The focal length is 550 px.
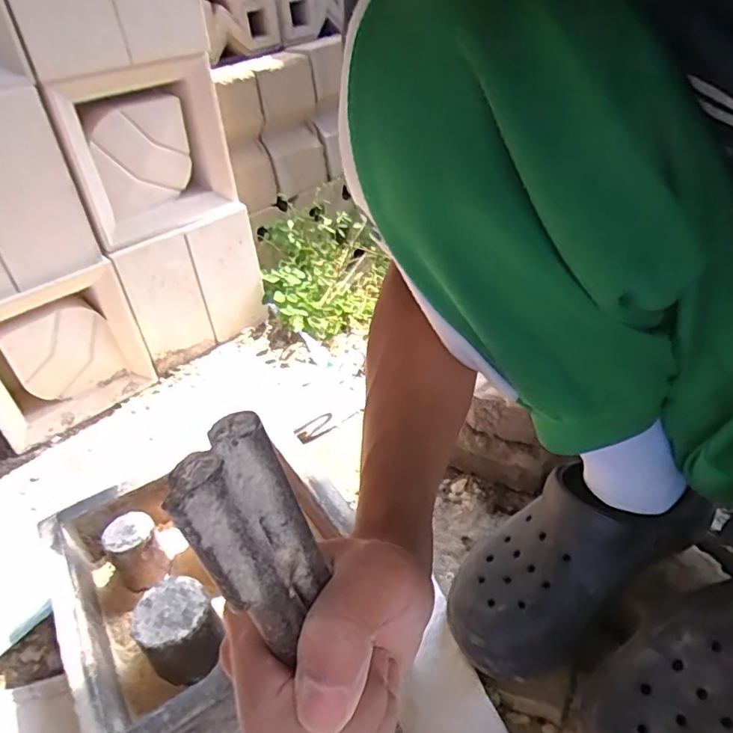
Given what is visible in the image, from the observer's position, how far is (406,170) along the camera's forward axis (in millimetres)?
214

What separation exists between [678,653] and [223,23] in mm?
987

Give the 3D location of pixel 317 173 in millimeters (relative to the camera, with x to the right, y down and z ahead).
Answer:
(-86, -340, 964)

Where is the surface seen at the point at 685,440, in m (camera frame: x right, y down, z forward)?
(0.231, 0.054, 0.397)

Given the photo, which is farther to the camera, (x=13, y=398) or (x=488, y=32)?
(x=13, y=398)

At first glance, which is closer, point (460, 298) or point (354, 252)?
point (460, 298)

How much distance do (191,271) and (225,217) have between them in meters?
0.096

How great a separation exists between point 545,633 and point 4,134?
0.867 meters

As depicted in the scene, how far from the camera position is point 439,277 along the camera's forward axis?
245mm

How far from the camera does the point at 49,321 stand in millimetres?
681

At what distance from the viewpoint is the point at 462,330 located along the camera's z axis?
28.5 centimetres

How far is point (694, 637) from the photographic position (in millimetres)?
382

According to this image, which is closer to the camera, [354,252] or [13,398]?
[13,398]

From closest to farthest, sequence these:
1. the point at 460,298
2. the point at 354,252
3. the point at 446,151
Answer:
the point at 446,151, the point at 460,298, the point at 354,252

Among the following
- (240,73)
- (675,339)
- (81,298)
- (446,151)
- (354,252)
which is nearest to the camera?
(446,151)

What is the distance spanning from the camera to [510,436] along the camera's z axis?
61.9 centimetres

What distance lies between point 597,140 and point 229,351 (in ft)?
2.487

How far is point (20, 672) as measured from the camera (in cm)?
50.8

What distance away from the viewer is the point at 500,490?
2.042 ft

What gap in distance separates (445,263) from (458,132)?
0.186ft

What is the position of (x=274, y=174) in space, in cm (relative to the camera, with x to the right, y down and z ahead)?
(-15.4, -32.0, 91.5)

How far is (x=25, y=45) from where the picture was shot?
589mm

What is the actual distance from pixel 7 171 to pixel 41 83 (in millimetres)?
164
